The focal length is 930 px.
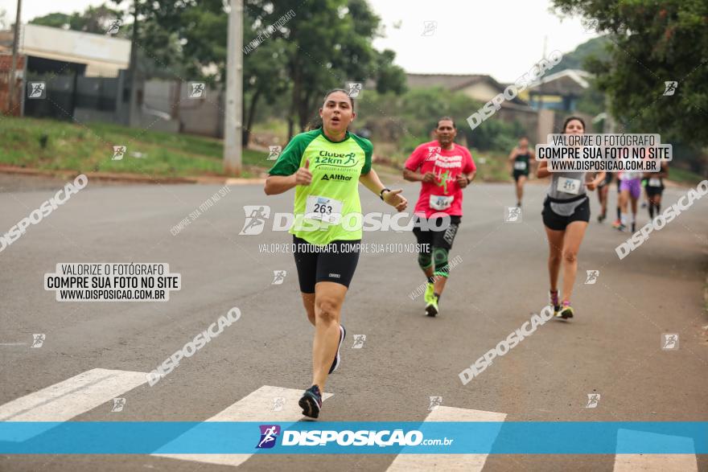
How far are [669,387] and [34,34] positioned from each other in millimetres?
37207

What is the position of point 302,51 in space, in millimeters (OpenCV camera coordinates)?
(-2218, -8000, 40500)

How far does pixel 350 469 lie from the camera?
16.6 ft

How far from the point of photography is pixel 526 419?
6176 millimetres

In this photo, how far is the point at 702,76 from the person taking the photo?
13.3m

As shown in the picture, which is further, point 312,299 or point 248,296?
point 248,296

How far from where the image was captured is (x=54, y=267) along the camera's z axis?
1121cm

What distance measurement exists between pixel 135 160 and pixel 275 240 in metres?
15.5

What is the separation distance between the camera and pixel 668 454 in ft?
18.2

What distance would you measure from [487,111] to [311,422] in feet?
26.9

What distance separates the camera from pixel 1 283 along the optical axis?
10133 millimetres

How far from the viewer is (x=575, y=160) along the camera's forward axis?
9.98 metres

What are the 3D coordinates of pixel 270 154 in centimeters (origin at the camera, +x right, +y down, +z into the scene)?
(-95, -93, 1062)

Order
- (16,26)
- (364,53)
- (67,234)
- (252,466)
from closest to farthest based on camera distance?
1. (252,466)
2. (67,234)
3. (16,26)
4. (364,53)

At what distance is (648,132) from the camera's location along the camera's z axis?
51.0 ft

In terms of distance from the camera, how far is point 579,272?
45.0 feet

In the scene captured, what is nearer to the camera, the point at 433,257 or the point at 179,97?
the point at 433,257

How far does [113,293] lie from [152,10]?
35.3 metres

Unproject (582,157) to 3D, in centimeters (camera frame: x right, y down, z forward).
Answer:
(244, -84, 995)

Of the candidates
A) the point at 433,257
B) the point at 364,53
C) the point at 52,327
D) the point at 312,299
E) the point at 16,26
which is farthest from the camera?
the point at 364,53

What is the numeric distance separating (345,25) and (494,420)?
35.2 meters

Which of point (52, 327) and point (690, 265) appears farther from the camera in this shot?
point (690, 265)

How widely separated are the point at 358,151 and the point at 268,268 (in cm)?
625
